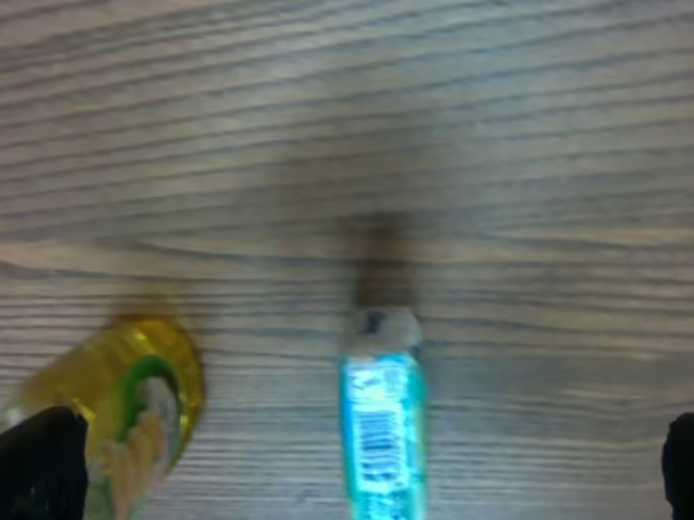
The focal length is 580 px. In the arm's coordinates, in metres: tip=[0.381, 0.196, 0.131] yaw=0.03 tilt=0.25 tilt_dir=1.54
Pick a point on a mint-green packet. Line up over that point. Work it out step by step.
Mint-green packet: pixel (380, 368)
Spot straight below the gripper: (385, 258)
Gap right in the picture ≈ -0.002 m
Gap up in the picture ≈ -0.023 m
Picture right, in the arm's axes = (cos(yaw), sin(yaw)) = (cos(0.03), sin(0.03)) = (1.000, 0.030)
Picture up, in the arm's axes = (-sin(yaw), cos(yaw)) = (-0.030, 1.000)
Move = gap right × picture right + gap up × picture up = -0.002 × (1.000, 0.030) + (-0.023) × (-0.030, 1.000) = (-0.001, -0.023) m
New position = tip + move = (0.381, 0.196) + (-0.001, -0.023) = (0.380, 0.173) m
Length of the move = √((-0.001)² + (-0.023)²) = 0.023 m
Lined up to begin with (within 0.02 m)? 0.023 ≥ 0.02, so no
